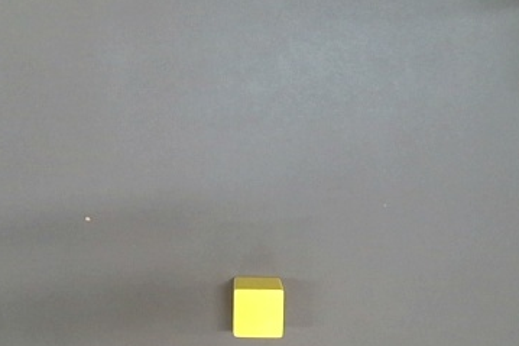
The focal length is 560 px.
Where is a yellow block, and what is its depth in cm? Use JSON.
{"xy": [258, 307], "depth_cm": 54.1}
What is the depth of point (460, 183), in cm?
57.2
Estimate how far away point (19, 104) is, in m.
0.571
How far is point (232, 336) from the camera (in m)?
0.598
